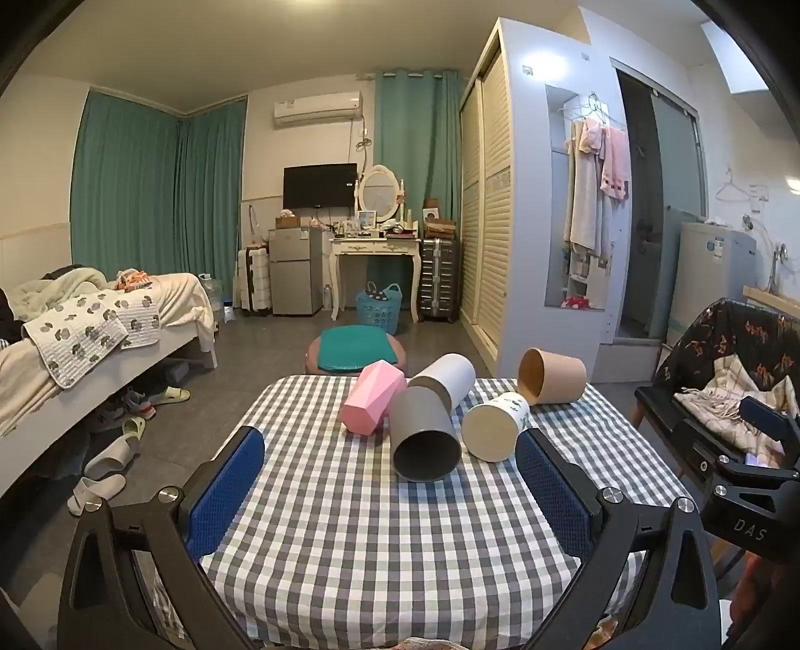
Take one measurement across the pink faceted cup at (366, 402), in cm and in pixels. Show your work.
True size ≈ 10.8 cm
Endpoints: (348, 430), (393, 365)
Size in pixels = √((393 - 348)² + (430 - 365)²) = 79 px
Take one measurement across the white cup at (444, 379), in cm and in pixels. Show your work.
True size ≈ 6.5 cm
Endpoints: (430, 365), (463, 398)
Size in pixels = √((463 - 430)² + (398 - 365)²) = 47 px
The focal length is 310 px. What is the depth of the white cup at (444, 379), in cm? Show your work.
Depth = focal length · true size / size in pixels = 310 · 6.5 / 47 = 42.9 cm
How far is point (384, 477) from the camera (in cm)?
30.5
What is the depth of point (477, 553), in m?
0.207
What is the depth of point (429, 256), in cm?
242.4
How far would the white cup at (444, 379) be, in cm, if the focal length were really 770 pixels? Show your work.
Depth = focal length · true size / size in pixels = 770 · 6.5 / 47 = 106.5 cm
